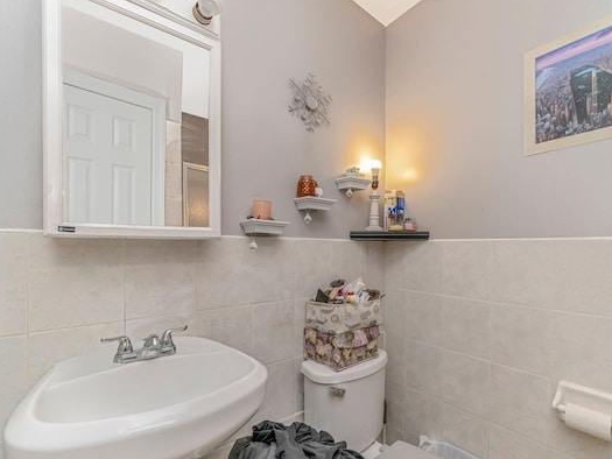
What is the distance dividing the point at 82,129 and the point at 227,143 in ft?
1.53

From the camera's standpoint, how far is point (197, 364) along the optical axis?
1.01 meters

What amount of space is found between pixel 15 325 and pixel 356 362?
3.70ft

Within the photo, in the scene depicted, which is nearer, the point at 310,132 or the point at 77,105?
the point at 77,105

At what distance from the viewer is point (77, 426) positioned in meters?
0.59

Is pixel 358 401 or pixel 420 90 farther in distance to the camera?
pixel 420 90

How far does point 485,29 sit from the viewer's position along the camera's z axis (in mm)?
1342

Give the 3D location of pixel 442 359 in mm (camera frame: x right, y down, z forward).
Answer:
(653, 619, 1413)

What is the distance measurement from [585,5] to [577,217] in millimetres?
766

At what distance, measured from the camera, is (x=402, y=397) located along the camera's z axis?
1.57m

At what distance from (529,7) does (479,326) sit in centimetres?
134

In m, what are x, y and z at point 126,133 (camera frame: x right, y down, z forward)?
(-0.56, -0.30, 1.00)

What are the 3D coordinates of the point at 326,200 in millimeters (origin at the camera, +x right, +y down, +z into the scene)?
(99, -129, 1375)

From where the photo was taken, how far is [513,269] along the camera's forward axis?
1.19m

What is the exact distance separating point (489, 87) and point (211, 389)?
1.63 metres

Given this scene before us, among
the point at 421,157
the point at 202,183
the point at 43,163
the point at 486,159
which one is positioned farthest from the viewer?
the point at 421,157

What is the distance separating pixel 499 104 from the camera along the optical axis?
1283mm

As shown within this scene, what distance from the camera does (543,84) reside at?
1.15 metres

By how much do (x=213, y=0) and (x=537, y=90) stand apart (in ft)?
4.13

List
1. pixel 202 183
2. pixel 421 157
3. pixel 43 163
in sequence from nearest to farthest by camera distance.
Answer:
pixel 43 163 → pixel 202 183 → pixel 421 157

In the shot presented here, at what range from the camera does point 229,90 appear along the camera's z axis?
1247mm

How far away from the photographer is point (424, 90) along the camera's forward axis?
1.57 meters
